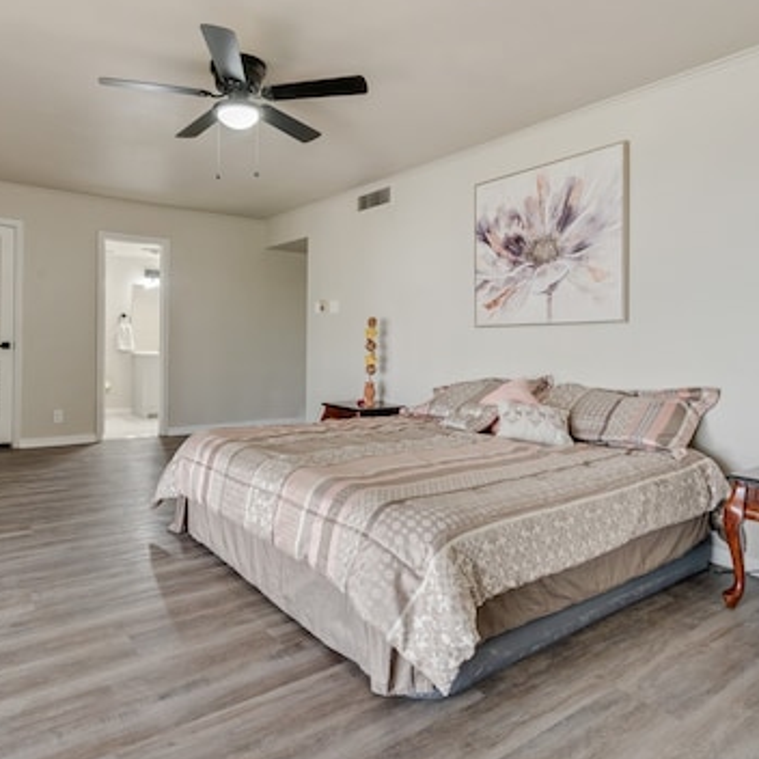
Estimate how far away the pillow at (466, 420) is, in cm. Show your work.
Endpoints: (447, 414), (496, 421)
Real size ≈ 31.2 cm
Size in pixels = √((496 − 447)² + (421 − 414)²) = 49 px
Focal length ≈ 580 px
Distance from the camera = focal length × real size ÷ size in pixels = 580 × 31.2 ÷ 49 = 369.3 cm
